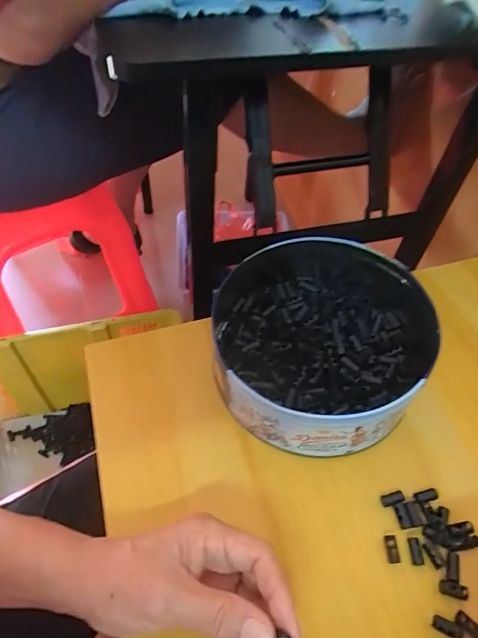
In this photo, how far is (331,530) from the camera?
31.9 centimetres

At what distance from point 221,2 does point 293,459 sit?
44.2cm

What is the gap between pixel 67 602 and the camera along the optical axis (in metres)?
0.252

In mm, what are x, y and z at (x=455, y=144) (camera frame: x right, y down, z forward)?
(266, -214, 512)

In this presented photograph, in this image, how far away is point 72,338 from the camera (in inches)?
30.05

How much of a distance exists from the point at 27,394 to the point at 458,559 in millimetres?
800

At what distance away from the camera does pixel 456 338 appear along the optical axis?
0.428m

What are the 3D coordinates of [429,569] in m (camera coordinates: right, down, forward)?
(0.139, 0.182, 0.303)

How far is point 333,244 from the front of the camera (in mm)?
408

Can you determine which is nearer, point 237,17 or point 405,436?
point 405,436

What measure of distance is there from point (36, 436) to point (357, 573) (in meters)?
0.763

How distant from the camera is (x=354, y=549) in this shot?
0.312m

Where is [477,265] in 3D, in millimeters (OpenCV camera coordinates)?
(282, -63, 493)

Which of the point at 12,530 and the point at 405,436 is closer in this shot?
the point at 12,530

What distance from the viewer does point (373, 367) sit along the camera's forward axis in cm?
37.7

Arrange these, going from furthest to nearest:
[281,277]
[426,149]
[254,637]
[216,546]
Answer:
1. [426,149]
2. [281,277]
3. [216,546]
4. [254,637]

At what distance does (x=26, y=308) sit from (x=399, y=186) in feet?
2.979

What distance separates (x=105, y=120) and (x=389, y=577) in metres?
0.581

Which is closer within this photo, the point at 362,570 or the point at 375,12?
the point at 362,570

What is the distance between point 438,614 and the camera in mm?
287

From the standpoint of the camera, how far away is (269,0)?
1.414 ft

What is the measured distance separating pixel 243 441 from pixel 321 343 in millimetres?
110

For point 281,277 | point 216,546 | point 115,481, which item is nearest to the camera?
point 216,546
